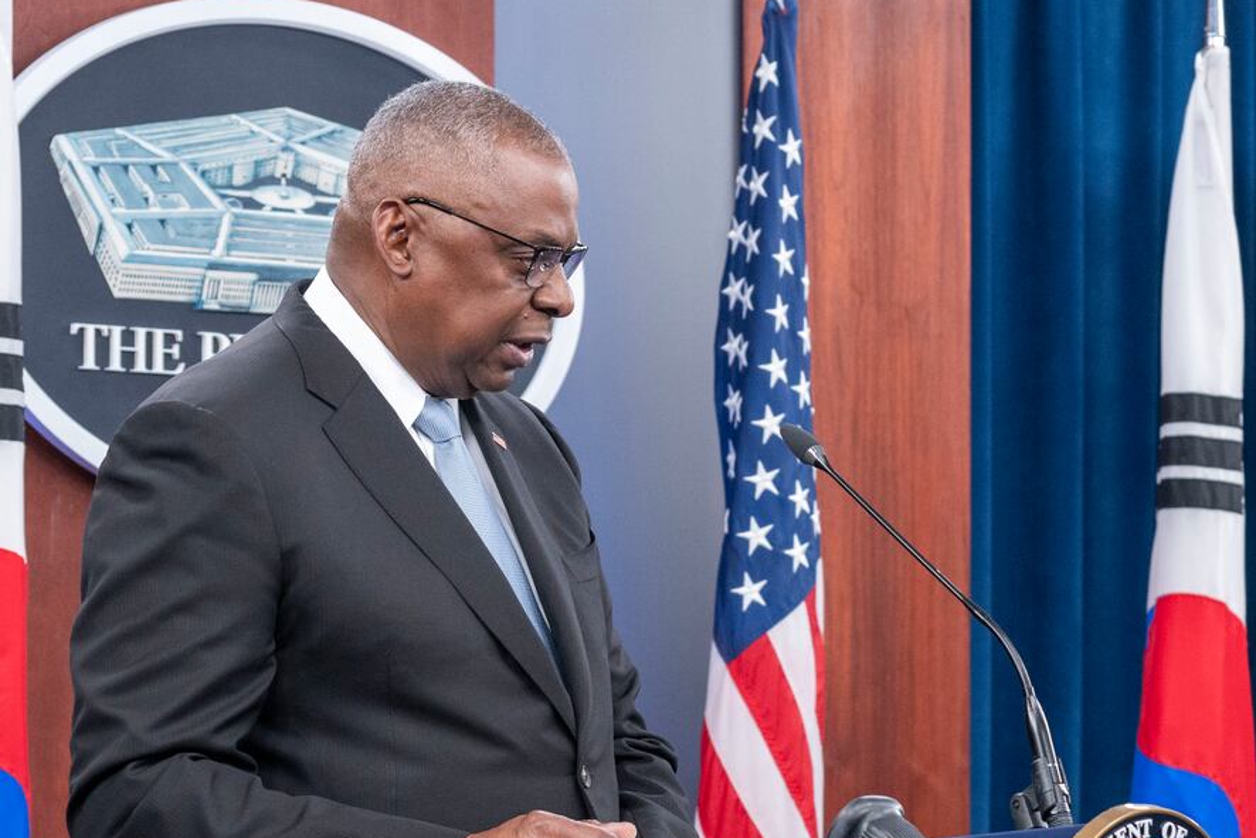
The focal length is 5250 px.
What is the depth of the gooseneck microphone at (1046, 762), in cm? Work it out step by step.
Edge pixels: (803, 427), (1047, 827)
Real size parallel to the image plane ≈ 43.4 cm
Size in pixels = √((1047 - 803)² + (827 - 427)²) = 469 px
Depth = focal length · real size / size in pixels = 5250 · 43.4 / 469 = 485.8 cm
